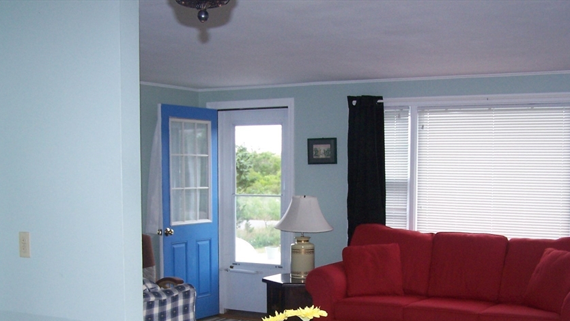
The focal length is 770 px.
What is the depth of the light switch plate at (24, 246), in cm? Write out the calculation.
Endpoints: (24, 231), (24, 257)
Real span ≈ 11.8 cm
Span in pixels = 257 - 231 = 26 px
Distance from the camera = focal length · real span / span in pixels = 770 · 11.8 / 26 = 349.5 cm
